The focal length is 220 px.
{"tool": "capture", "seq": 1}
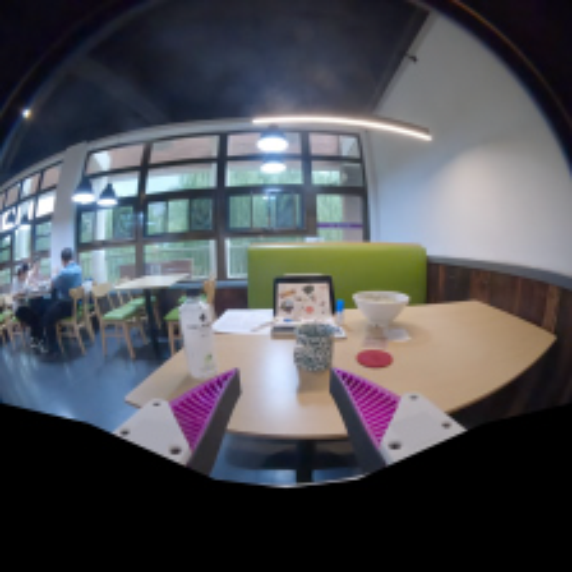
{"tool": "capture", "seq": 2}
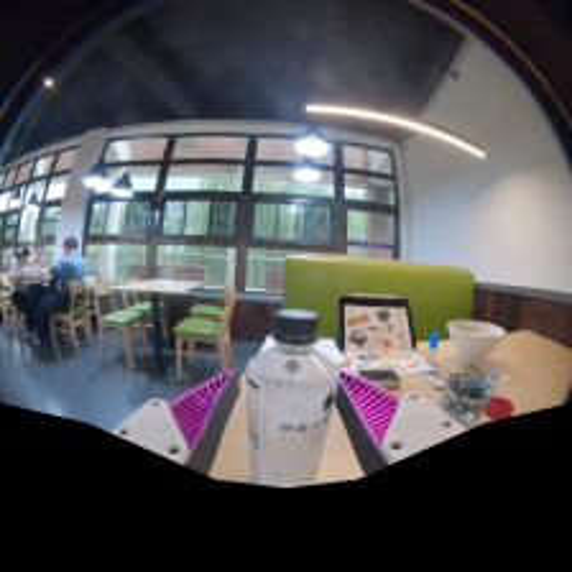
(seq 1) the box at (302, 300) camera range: 92.1 cm
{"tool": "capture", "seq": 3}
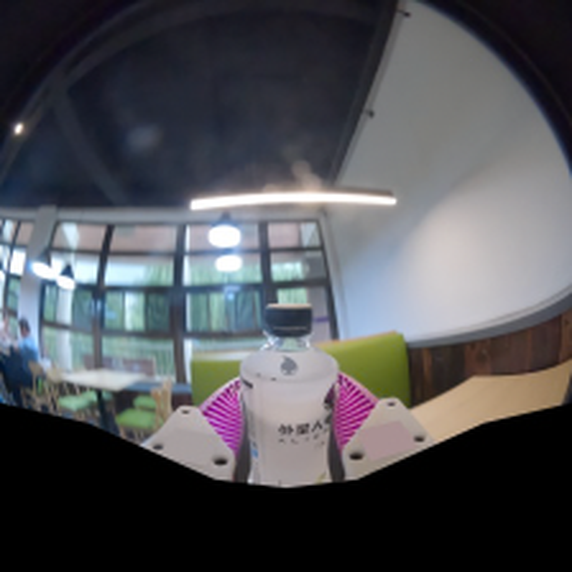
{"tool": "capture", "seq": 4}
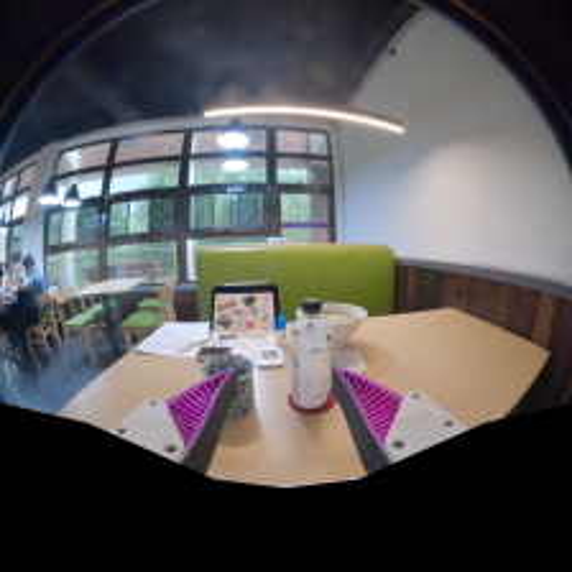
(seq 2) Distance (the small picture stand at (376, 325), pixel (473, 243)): 155.9 cm
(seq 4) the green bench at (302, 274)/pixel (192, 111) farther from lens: pixel (192, 111)
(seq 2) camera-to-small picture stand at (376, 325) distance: 64.6 cm
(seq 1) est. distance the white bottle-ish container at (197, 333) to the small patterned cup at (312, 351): 24.4 cm
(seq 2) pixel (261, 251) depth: 292.0 cm
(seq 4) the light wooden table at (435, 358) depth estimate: 47.5 cm
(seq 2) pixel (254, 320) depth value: 270.9 cm
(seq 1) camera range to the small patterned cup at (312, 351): 46.6 cm
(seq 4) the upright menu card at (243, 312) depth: 80.2 cm
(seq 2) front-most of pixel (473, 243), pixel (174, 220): pixel (473, 243)
